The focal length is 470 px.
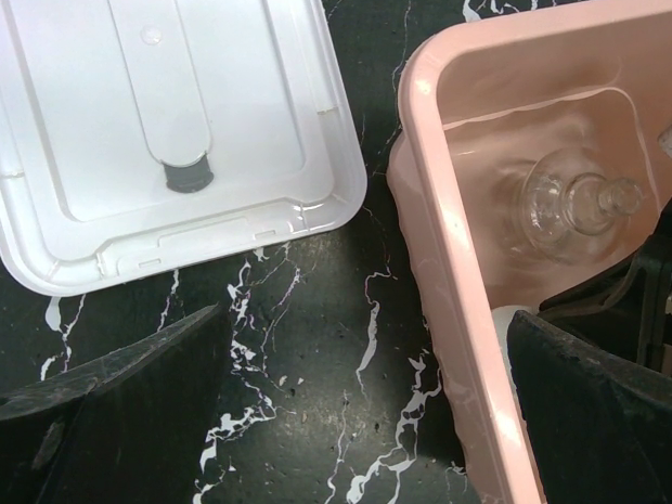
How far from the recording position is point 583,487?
91 millimetres

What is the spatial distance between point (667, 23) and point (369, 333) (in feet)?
0.78

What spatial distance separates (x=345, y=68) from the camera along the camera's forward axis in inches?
12.75

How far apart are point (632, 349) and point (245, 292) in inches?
9.03

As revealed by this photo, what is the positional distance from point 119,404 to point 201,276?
225mm

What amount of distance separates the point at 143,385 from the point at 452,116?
9.04 inches

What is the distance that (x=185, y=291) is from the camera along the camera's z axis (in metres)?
0.31

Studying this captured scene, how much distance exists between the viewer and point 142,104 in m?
0.30

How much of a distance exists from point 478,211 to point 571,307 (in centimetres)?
9.8

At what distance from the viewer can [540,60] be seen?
21.5cm

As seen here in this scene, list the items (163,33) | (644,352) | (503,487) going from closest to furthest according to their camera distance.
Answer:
(503,487) → (644,352) → (163,33)

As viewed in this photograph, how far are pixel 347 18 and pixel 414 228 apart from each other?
156 millimetres

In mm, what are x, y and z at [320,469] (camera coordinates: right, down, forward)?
(-10, 147, 314)

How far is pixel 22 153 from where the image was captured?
0.29 m

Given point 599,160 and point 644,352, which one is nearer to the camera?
point 644,352

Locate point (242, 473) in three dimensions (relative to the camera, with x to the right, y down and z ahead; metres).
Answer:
(-0.061, 0.145, 0.308)

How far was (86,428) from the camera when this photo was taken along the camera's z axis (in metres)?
0.08

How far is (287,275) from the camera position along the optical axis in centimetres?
31.5

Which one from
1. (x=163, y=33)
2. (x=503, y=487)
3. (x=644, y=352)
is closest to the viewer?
(x=503, y=487)

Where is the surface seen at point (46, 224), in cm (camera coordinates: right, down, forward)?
(-17.2, -1.6, 29.2)

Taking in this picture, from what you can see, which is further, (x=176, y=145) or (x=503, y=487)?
(x=176, y=145)

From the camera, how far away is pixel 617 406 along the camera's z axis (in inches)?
3.05

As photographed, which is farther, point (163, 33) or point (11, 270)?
point (163, 33)
